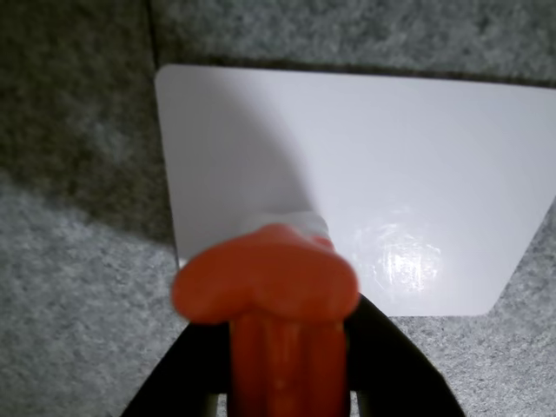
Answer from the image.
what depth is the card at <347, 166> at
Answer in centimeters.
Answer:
Looks like 10.7 cm.
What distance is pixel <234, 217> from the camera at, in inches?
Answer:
It's 4.7 in away.
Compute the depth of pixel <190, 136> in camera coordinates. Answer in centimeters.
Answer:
10.1 cm from the camera.
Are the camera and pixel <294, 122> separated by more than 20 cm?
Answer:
no
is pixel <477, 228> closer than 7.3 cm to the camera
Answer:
no
